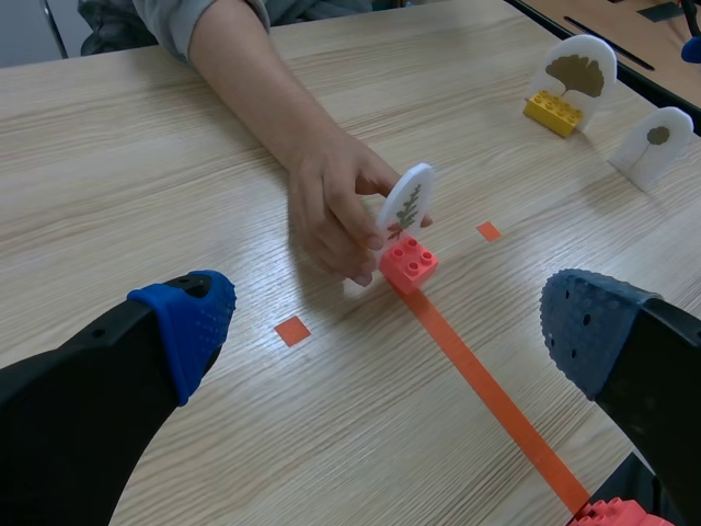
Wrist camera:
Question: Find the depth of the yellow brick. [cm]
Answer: Roughly 52.9 cm from the viewpoint.

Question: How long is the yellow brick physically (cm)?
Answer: Around 6.4 cm, longest side.

